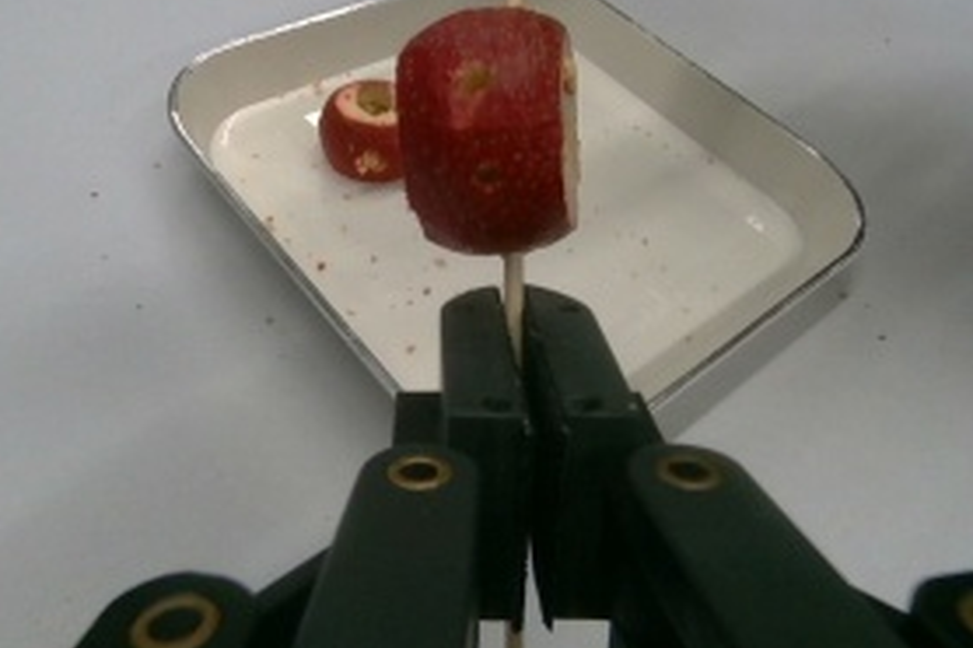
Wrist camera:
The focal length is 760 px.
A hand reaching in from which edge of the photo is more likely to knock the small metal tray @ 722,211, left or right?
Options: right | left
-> right
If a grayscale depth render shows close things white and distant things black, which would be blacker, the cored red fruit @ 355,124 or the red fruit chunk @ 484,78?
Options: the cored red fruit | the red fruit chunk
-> the cored red fruit
